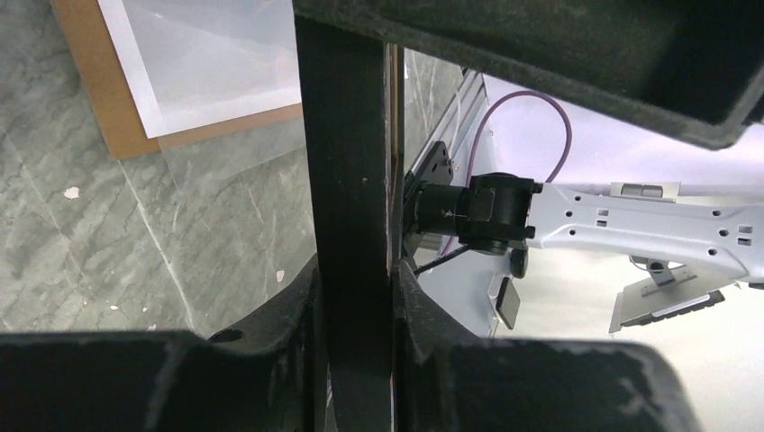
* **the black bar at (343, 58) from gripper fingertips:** 0.086 metres.
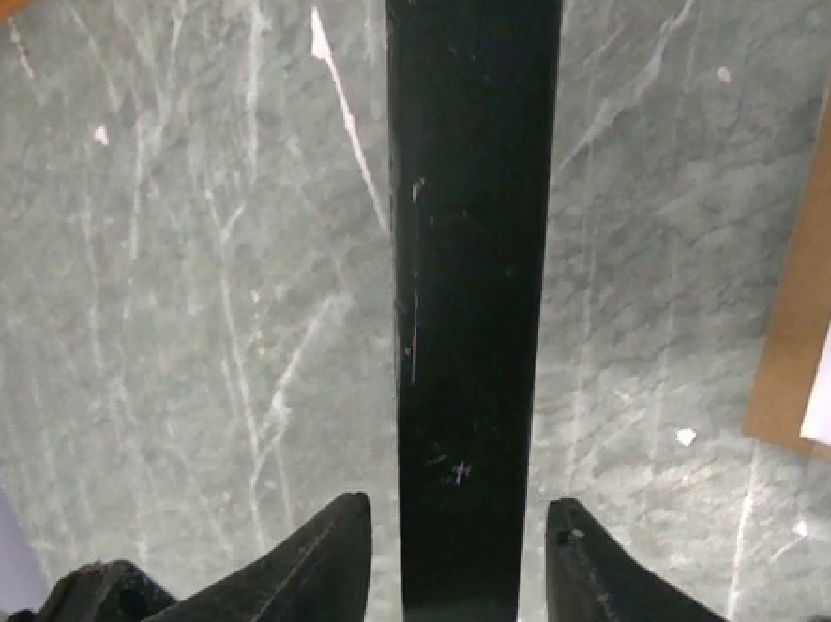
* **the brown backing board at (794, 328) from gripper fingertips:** 0.173 metres.
